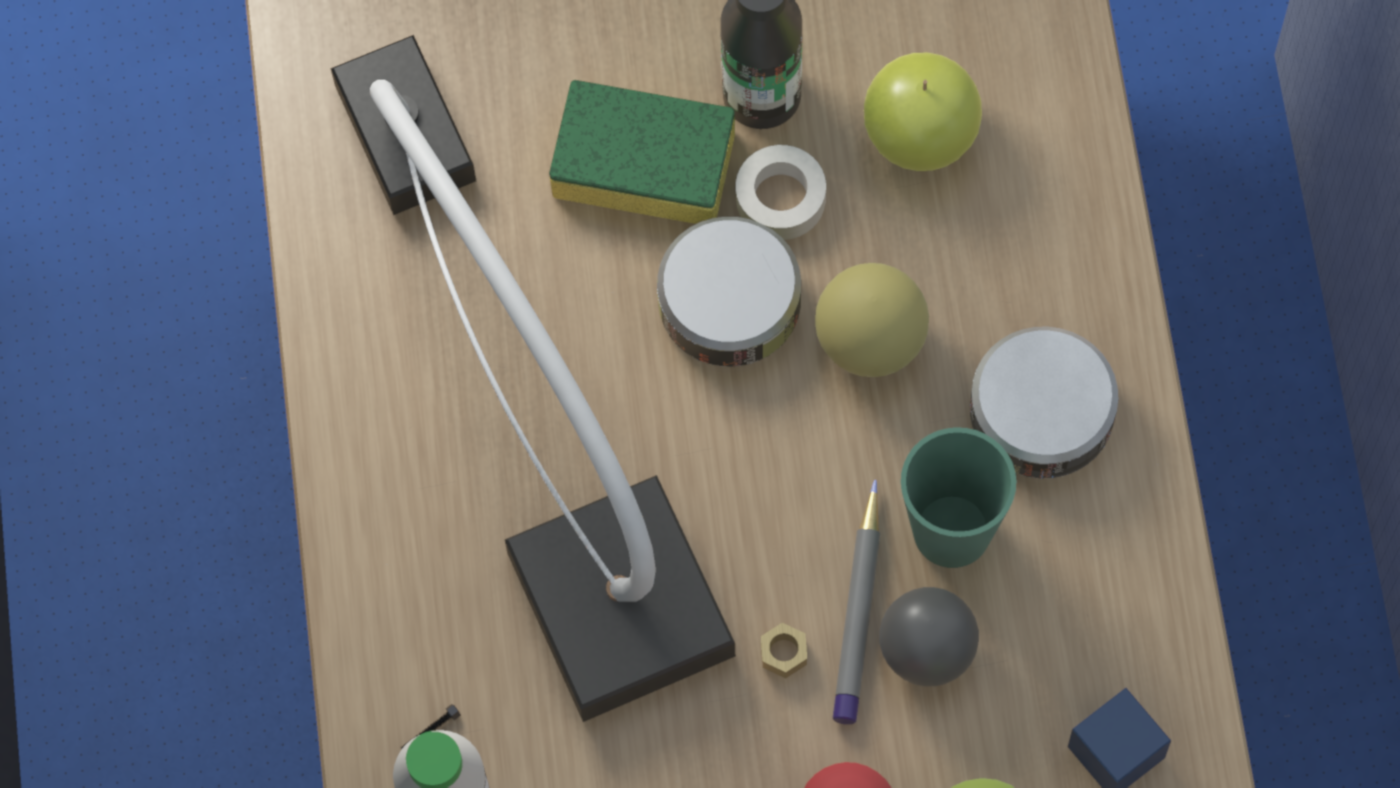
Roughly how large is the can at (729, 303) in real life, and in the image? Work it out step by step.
Actual span ≈ 8.9 cm
Edges: (729, 217), (729, 366)
Apparent span = 366 − 217 = 149 px
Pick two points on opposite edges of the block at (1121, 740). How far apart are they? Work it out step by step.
Actual span ≈ 4.6 cm
Edges: (1087, 769), (1150, 716)
Apparent span = √((1150 − 1087)² + (769 − 716)²) = 82 px
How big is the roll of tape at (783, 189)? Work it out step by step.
Actual span ≈ 5.6 cm
Edges: (741, 168), (823, 210)
Apparent span = √((823 − 741)² + (210 − 168)²) = 92 px
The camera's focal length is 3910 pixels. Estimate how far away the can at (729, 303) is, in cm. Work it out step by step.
Distance = focal length × actual span / apparent span = 3910 × 8.9 / 149 = 233.6 cm
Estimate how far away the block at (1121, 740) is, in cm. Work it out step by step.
Distance = focal length × actual span / apparent span = 3910 × 4.6 / 82 = 219.3 cm
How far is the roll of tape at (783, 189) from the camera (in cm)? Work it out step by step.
Distance = focal length × actual span / apparent span = 3910 × 5.6 / 92 = 238.0 cm
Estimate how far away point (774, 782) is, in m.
2.225
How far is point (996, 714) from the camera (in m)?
2.236
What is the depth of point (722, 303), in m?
2.290
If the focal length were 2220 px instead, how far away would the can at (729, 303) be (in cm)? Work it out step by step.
Distance = focal length × actual span / apparent span = 2220 × 8.9 / 149 = 132.6 cm
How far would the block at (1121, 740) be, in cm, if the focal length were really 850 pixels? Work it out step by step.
Distance = focal length × actual span / apparent span = 850 × 4.6 / 82 = 47.7 cm
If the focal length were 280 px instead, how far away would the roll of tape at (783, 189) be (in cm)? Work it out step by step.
Distance = focal length × actual span / apparent span = 280 × 5.6 / 92 = 17.0 cm
